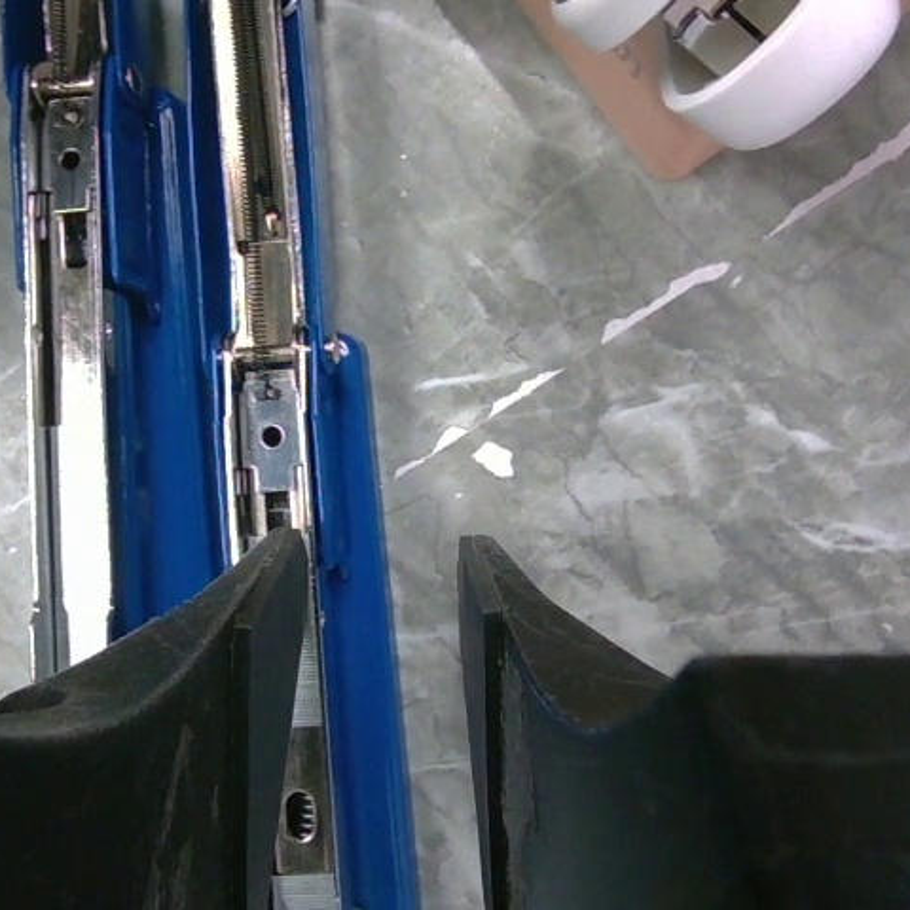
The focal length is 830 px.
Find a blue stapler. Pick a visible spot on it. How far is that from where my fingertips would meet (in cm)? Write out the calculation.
Where the fingertips would meet: pixel (383, 554), depth ≈ 14.9 cm
Blue stapler: pixel (201, 397), depth ≈ 17.7 cm
Forward = object depth - fingertip depth = 17.7 - 14.9 = 2.8 cm
Right of the fingertips ≈ -4.0 cm
Down from the fingertips ≈ -3.0 cm
Straight-line distance = √(forward² + right² + down²) = √(2.8² + (-4.0)² + (-3.0)²) = 5.7 cm
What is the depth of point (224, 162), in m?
0.158
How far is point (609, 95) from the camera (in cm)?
16.9
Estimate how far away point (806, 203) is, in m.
0.171
